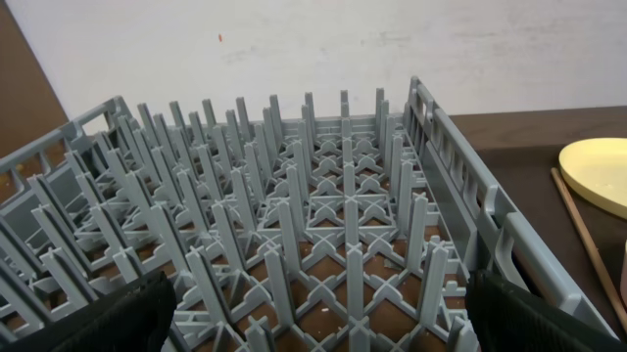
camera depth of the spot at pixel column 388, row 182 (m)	0.41
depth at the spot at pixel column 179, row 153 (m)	0.45
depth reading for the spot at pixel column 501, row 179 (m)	0.40
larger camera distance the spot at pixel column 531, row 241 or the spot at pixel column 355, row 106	spot at pixel column 355, row 106
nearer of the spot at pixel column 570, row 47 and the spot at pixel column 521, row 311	spot at pixel column 521, row 311
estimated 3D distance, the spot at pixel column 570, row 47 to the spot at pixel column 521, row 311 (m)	0.64
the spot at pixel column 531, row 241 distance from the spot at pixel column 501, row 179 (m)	0.24
